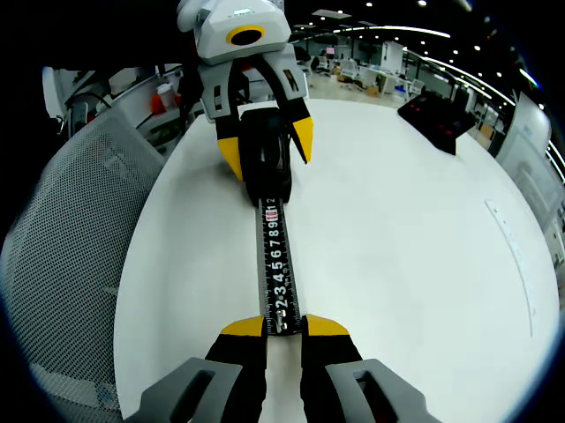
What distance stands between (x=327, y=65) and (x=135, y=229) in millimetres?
5490

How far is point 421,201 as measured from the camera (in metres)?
0.189

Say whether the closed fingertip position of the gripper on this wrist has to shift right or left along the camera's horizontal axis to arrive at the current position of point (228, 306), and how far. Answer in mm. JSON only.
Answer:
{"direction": "left", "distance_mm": 49}

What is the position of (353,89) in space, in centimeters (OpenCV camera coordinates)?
(145.8, -286.1, 302.5)

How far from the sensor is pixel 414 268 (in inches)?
5.56

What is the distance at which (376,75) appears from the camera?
8.840ft

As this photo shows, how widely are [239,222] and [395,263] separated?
154 mm

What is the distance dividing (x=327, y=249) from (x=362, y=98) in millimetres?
3616

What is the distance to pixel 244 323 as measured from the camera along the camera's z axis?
0.087 meters

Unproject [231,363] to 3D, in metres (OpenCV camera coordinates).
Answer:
(-0.021, 0.055, 0.056)

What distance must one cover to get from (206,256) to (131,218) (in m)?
0.166

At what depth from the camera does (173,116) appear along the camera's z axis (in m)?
0.848

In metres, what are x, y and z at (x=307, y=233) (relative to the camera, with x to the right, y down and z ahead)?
(0.021, 0.009, 0.171)

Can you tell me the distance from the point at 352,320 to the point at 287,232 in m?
0.096

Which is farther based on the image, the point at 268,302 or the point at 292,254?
the point at 292,254

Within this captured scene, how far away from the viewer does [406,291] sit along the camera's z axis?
0.130 metres

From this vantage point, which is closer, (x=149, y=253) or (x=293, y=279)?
(x=293, y=279)

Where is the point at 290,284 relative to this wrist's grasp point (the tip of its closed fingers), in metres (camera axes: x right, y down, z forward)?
(0.000, -0.018, 0.004)

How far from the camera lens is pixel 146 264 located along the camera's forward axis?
0.153 m

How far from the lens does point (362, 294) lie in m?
0.133

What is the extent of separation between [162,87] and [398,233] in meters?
1.257

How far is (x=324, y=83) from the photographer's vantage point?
10.636 ft

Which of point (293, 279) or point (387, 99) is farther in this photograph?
point (387, 99)

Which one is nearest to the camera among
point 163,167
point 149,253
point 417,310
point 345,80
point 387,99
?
point 417,310

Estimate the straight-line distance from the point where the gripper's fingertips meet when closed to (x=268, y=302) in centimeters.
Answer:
1.8

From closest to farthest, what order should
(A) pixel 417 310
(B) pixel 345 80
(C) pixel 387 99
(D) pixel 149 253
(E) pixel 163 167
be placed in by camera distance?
(A) pixel 417 310 < (D) pixel 149 253 < (E) pixel 163 167 < (C) pixel 387 99 < (B) pixel 345 80

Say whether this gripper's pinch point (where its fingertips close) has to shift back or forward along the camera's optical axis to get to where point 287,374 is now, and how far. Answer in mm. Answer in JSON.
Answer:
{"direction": "back", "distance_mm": 26}
